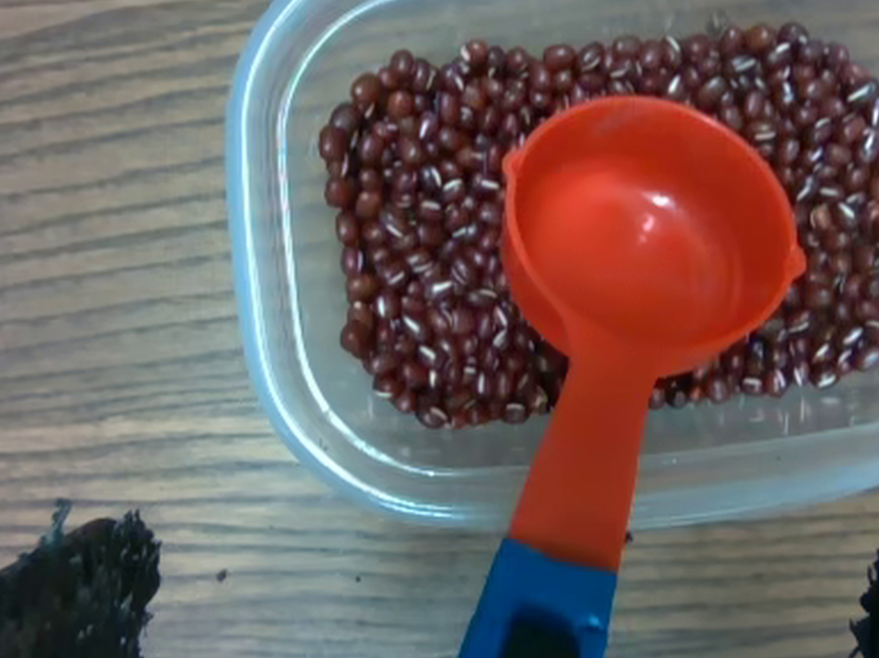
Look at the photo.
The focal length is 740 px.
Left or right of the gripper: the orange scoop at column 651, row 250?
right
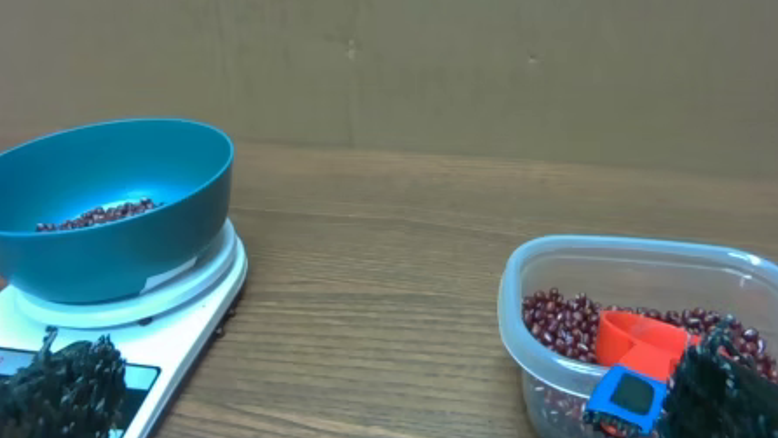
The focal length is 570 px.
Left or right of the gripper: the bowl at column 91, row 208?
left
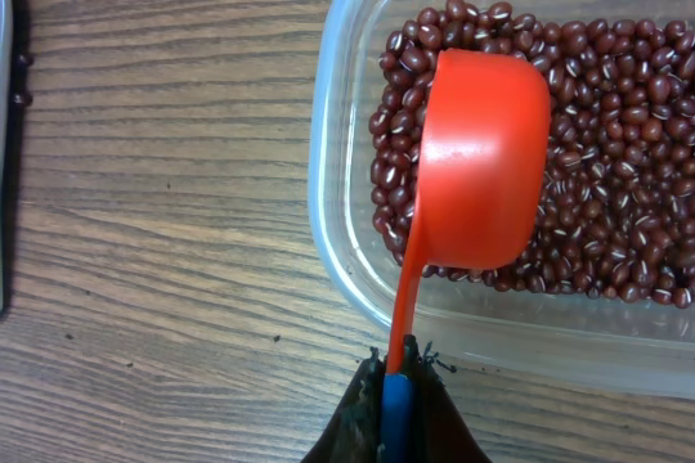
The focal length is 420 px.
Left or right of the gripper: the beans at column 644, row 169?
right
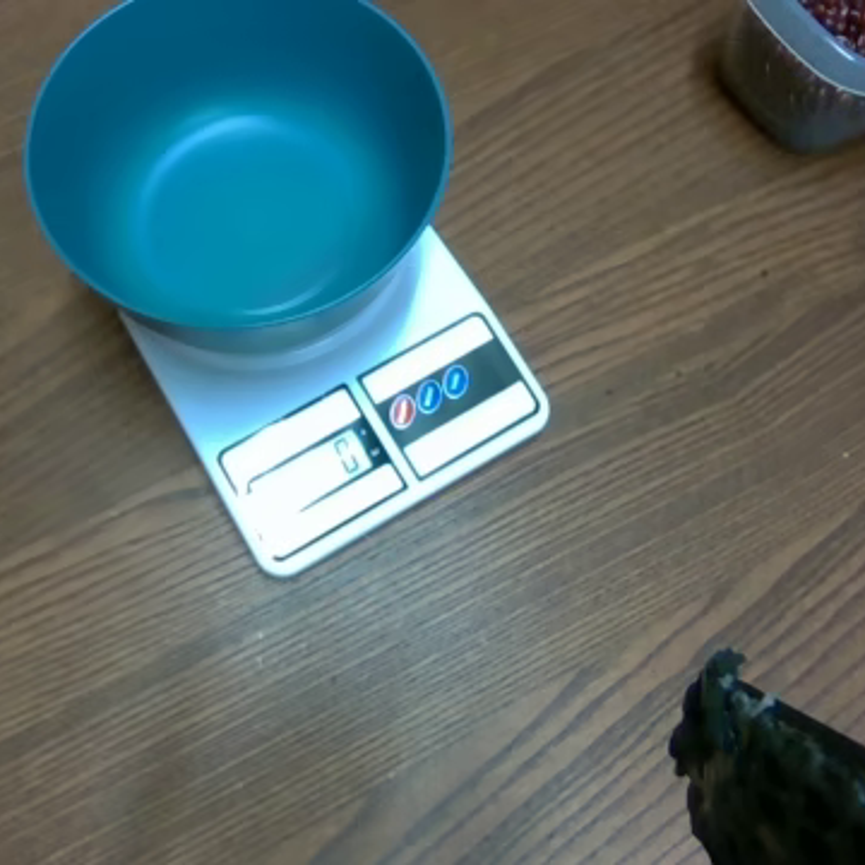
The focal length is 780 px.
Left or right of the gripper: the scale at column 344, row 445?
right
